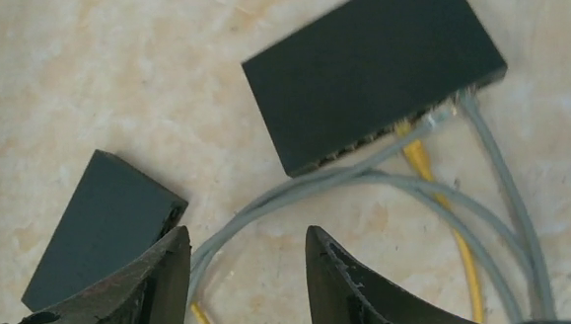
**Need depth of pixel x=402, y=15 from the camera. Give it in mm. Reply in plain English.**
Around 300 millimetres.

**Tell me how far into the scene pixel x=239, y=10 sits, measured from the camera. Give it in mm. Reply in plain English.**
Close to 378 millimetres.

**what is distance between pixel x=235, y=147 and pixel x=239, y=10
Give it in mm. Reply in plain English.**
Around 124 millimetres.

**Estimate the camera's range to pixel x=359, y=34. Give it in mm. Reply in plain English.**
Depth: 309 millimetres.

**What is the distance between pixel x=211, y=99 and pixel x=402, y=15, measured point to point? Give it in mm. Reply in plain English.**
About 168 millimetres, straight-line.

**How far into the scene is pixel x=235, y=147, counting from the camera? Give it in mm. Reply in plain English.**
Roughly 355 millimetres from the viewpoint.

